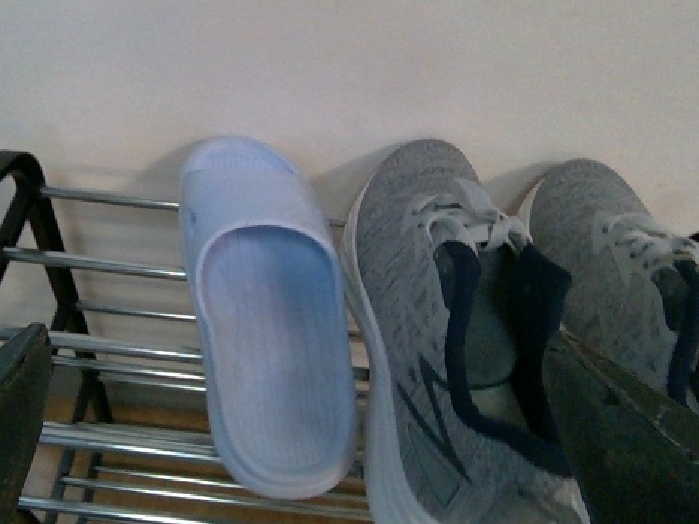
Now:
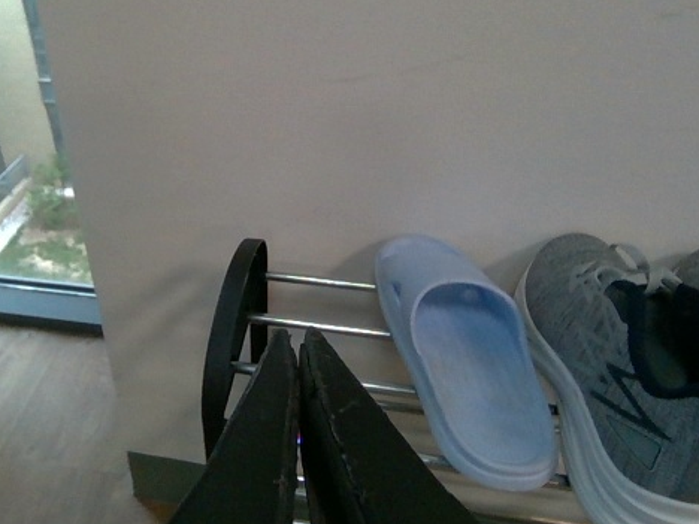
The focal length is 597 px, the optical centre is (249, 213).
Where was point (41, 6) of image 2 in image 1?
out of view
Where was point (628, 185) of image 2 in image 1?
[496, 84]
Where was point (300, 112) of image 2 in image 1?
out of view
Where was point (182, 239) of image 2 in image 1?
out of view
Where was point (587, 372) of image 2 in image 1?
[399, 357]
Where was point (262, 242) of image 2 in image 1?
[20, 155]
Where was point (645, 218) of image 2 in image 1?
[513, 124]
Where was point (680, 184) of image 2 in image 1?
[558, 84]
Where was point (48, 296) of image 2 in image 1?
out of view
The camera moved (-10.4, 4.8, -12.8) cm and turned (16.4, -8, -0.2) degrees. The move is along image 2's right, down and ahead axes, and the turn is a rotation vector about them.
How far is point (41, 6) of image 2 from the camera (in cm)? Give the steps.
Same point in image 1: out of view, so can't triangulate
Depth ≈ 49.7 cm
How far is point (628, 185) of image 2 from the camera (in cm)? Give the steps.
Same point in image 1: (496, 84)
Lens distortion: small
Corrected for the turn = (496, 84) rotated by (-16.4, 8, 0.2) degrees = (594, 255)
Shift in y = 255 − 185 = 70 px
Pixels from centre = 255 − 213 = 42 px
Depth = (focal length × move down − pixels from centre × move ahead) / shift = (597 × 4.8 − 42 × (-12.8)) / 70 = (2865.6 − (-537.6)) / 70 = 3403.2 / 70 = 48.6 cm
